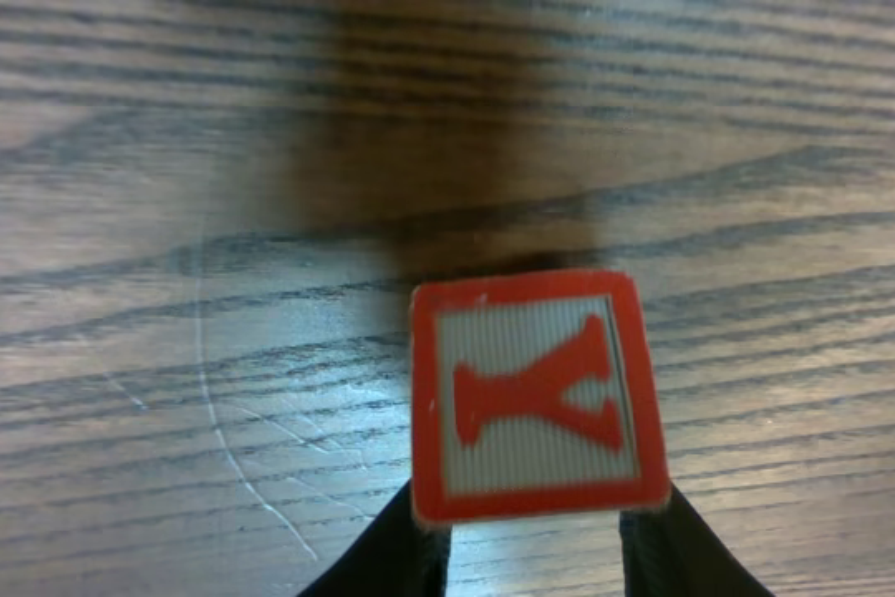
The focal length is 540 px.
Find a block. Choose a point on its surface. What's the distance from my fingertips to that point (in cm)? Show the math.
Where the fingertips would meet: at (523, 490), depth: about 9.5 cm
Block: at (536, 413), depth: about 6.7 cm
Ahead = object depth - fingertip depth = 6.7 - 9.5 = -2.8 cm
Right of the fingertips: about 0.2 cm
Down from the fingertips: about -2.0 cm
Distance = sqrt(ahead^2 + right^2 + down^2) = sqrt((-2.8)^2 + 0.2^2 + (-2.0)^2) = 3.4 cm
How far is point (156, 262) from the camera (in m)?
0.083
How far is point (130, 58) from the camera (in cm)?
6.9
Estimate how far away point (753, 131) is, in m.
0.085
